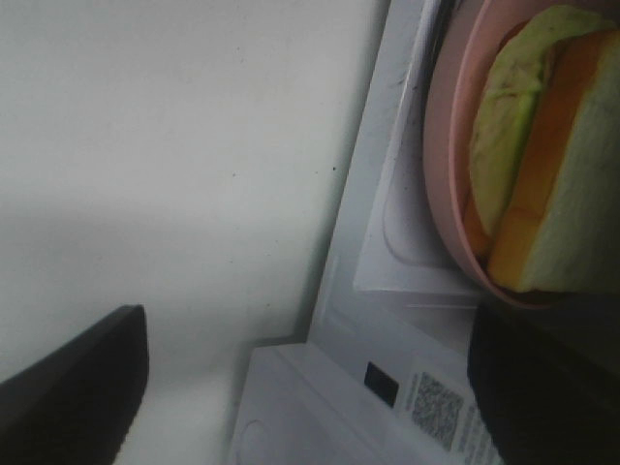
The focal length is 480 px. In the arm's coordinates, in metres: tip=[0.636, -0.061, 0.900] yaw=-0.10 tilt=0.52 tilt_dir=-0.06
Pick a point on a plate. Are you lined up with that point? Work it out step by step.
Plate: pixel (451, 174)
Spot straight below the gripper: (157, 187)
Offset right in the image ≈ 0.108 m
Offset up in the image ≈ 0.015 m
Image right, in the arm's axes = (cos(yaw), sin(yaw)) = (cos(-0.10), sin(-0.10)) = (0.995, -0.100)
Image up, in the arm's axes = (-sin(yaw), cos(yaw)) = (0.100, 0.995)
Move = offset right × image right + offset up × image up = 0.108 × (0.995, -0.100) + 0.015 × (0.100, 0.995) = (0.109, 0.004) m
New position = tip + move = (0.636, -0.061) + (0.109, 0.004) = (0.745, -0.057) m
Distance to move = √(0.109² + 0.004²) = 0.109 m
Lined up (within 0.02 m)? 0.109 ≥ 0.02, so no
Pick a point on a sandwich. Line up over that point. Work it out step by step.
Sandwich: pixel (542, 174)
Spot straight below the gripper: (157, 187)
Offset right in the image ≈ 0.161 m
Offset up in the image ≈ 0.010 m
Image right, in the arm's axes = (cos(yaw), sin(yaw)) = (cos(-0.10), sin(-0.10)) = (0.995, -0.100)
Image up, in the arm's axes = (-sin(yaw), cos(yaw)) = (0.100, 0.995)
Move = offset right × image right + offset up × image up = 0.161 × (0.995, -0.100) + 0.010 × (0.100, 0.995) = (0.161, -0.006) m
New position = tip + move = (0.636, -0.061) + (0.161, -0.006) = (0.797, -0.067) m
Distance to move = √(0.161² + (-0.006)²) = 0.161 m
Lined up before moving (within 0.02 m)? 0.161 ≥ 0.02, so no
